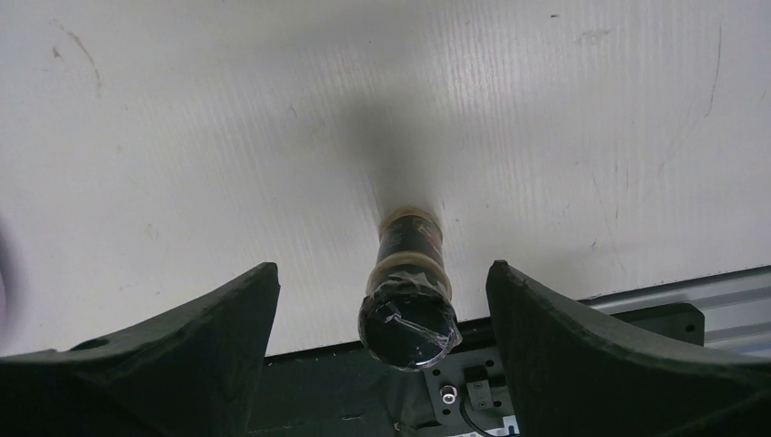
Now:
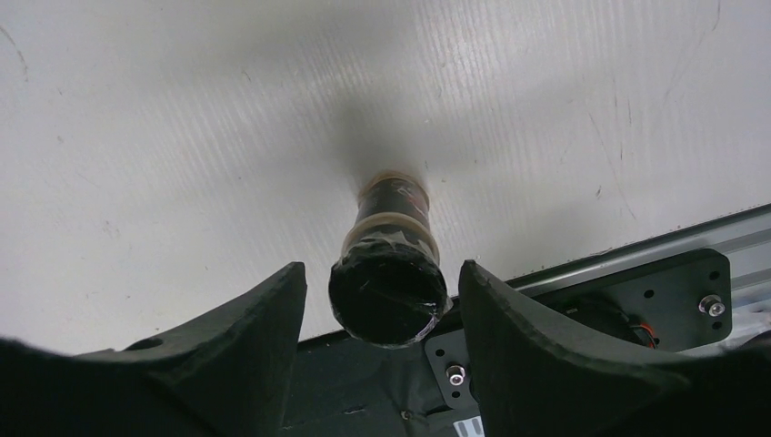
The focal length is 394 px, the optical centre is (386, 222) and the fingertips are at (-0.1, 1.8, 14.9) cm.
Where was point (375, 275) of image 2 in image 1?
[400, 310]
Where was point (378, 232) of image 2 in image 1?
[404, 272]
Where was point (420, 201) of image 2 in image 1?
[437, 240]
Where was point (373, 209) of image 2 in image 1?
[397, 247]
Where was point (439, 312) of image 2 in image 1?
[450, 345]
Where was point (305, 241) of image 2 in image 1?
[326, 261]
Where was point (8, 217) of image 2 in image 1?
[62, 211]
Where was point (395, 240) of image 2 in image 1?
[420, 282]
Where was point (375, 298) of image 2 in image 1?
[397, 329]
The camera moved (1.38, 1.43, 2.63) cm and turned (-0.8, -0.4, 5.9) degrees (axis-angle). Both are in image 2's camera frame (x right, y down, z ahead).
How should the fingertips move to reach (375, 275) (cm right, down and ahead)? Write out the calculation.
Same point in image 1: (400, 310)
Lens distortion: small
Corrected for the turn = (400, 310) rotated by (0.8, 0.4, -5.9) degrees = (411, 302)
Shift in x = 411 − 375 = 36 px
Pixels from centre = 411 − 386 = 25 px
Depth = (focal length × move right − pixels from centre × move ahead) ÷ shift = (394 × 1.38 − 25 × 2.63) ÷ 36 = (543.72 − 65.75) ÷ 36 = 477.97 ÷ 36 = 13.3 cm
Right of the camera = (x − centre x) × depth ÷ focal length = (375 − 386) × 13.3 ÷ 394 = -0.4 cm
Down from the camera = (y − centre y) × depth ÷ focal length = (275 − 222) × 13.3 ÷ 394 = 1.8 cm
From the fingertips = (right, down, depth) − fingertips = (-0.4, 1.8, 13.3) − (-0.1, 1.8, 14.9) = (-0.3, 0.0, -1.6) cm
Between the fingers? maybe
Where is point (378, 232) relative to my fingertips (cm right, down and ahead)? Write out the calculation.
Same point in image 1: (404, 272)
Lens distortion: small
Corrected for the turn = (404, 272) rotated by (0.8, 0.4, -5.9) degrees = (411, 264)
Shift in x = 411 − 378 = 33 px
Pixels from centre = 411 − 386 = 25 px
Depth = (focal length × move right − pixels from centre × move ahead) ÷ shift = (394 × 1.38 − 25 × 2.63) ÷ 33 = (543.72 − 65.75) ÷ 33 = 477.97 ÷ 33 = 14.5 cm
Right of the camera = (x − centre x) × depth ÷ focal length = (378 − 386) × 14.5 ÷ 394 = -0.3 cm
Down from the camera = (y − centre y) × depth ÷ focal length = (232 − 222) × 14.5 ÷ 394 = 0.4 cm
From the fingertips = (right, down, depth) − fingertips = (-0.3, 0.4, 14.5) − (-0.1, 1.8, 14.9) = (-0.2, -1.4, -0.4) cm
Between the fingers? maybe
